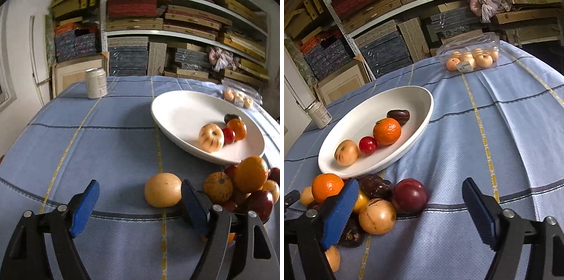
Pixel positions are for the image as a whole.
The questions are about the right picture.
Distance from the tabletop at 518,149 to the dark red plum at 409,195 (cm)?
About 14.3 centimetres.
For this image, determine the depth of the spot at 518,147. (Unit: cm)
Its depth is about 18.4 centimetres.
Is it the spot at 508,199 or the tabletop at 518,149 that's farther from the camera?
My answer is the tabletop at 518,149.
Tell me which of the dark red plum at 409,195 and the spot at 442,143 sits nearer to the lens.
the dark red plum at 409,195
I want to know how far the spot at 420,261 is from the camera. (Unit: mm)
I'd estimate 127 millimetres.
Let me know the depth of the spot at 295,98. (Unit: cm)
Around 119.2 centimetres.
